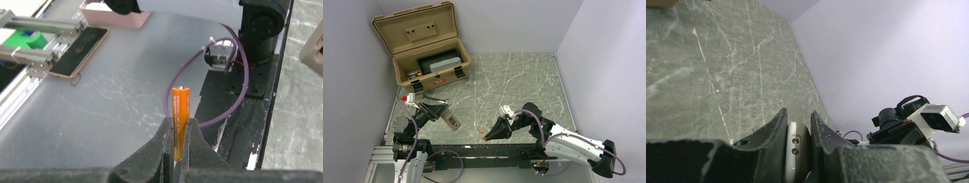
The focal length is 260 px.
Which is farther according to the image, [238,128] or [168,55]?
[168,55]

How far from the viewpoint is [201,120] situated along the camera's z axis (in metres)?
0.43

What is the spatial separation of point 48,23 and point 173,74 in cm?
42.7

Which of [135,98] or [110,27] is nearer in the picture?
[135,98]

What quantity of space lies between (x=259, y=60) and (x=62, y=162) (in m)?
0.40

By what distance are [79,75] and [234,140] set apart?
0.38 m

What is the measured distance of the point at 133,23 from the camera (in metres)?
0.64

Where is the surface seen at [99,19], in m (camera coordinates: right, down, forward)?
(-0.160, -0.188, 0.688)

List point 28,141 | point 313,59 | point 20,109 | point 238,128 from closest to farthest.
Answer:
1. point 313,59
2. point 238,128
3. point 28,141
4. point 20,109

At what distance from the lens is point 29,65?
0.67 m

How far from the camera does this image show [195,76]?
0.50 m

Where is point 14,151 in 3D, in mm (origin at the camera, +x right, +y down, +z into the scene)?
(-276, 114, 514)

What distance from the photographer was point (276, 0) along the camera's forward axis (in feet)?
1.22

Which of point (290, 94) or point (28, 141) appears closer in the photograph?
point (290, 94)

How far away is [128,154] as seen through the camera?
436 millimetres

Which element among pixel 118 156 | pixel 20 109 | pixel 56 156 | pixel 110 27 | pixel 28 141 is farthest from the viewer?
pixel 110 27

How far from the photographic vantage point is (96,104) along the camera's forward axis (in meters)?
0.53

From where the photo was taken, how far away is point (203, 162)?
0.08 metres

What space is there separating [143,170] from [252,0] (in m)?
0.37

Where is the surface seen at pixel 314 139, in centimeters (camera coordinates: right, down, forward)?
(23.5, 7.4, 36.3)

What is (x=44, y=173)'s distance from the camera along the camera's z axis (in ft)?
0.12

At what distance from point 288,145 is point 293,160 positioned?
0.03 metres

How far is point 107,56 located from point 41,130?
0.692 feet
